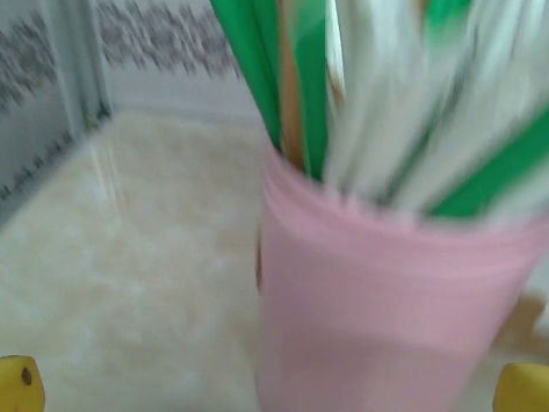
For this image, determine the depth of the spot at pixel <150, 152>.
=> 44.7 cm.
The spot at pixel <319, 74> — depth?
=> 11.1 cm.
what depth is the spot at pixel <121, 38> at
=> 50.9 cm.
Let me check the distance from the spot at pixel <302, 377> to the spot at pixel <454, 183>.
=> 11.3 cm.
How far from the camera would you say the spot at pixel <302, 377> is?
=> 19.0 cm.
